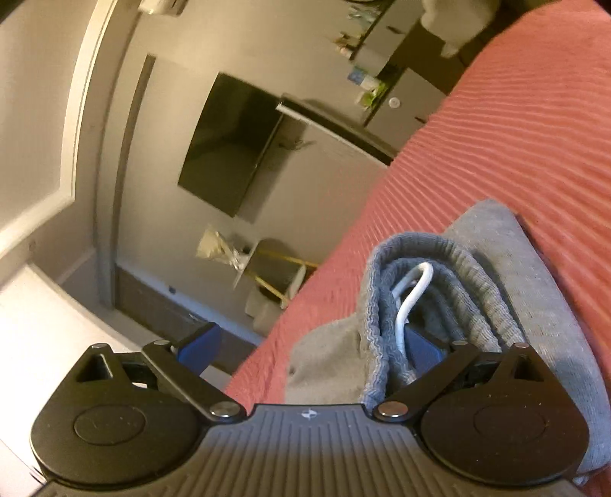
Which sits closer to the camera, the spot at column 178, row 281 or the spot at column 446, row 197, in this frame?
Answer: the spot at column 446, row 197
Which has more distance from the camera: the spot at column 103, row 191 or the spot at column 511, row 420?
Answer: the spot at column 103, row 191
Okay, the spot at column 85, row 271 versus the spot at column 418, row 126: which one's closer to the camera?
Answer: the spot at column 418, row 126
Find the depth of the spot at column 261, row 275. Answer in m.
Answer: 2.35 m
